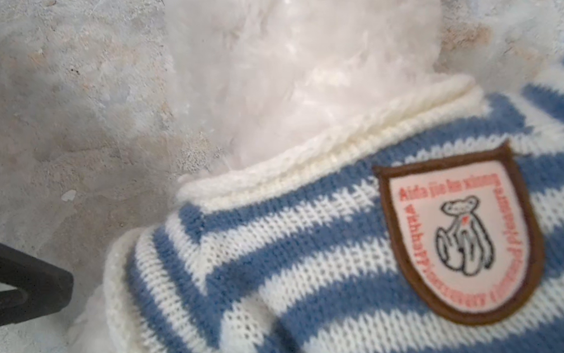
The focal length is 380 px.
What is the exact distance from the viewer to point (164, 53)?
0.246 meters

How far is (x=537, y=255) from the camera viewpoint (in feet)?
0.253

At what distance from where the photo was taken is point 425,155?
0.095 metres

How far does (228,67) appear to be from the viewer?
130 mm

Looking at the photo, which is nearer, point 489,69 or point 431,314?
point 431,314

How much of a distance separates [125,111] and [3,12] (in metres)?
0.155

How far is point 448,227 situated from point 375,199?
0.056 feet

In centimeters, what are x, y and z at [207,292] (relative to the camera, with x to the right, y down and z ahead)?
(-1.9, 2.9, 9.9)

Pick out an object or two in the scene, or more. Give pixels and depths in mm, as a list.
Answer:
- shield badge [461,236]: 81 mm
- blue-and-white striped sweater [363,292]: 84 mm

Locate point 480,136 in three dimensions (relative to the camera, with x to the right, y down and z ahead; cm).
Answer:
(4.8, -0.9, 9.0)

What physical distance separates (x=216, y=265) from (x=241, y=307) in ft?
0.042

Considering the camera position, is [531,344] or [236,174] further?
[236,174]

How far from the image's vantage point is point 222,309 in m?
0.096

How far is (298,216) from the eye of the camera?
96mm

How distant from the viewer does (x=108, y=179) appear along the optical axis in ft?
0.727

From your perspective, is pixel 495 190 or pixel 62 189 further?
pixel 62 189

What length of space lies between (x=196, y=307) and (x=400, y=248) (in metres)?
0.055

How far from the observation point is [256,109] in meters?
0.122
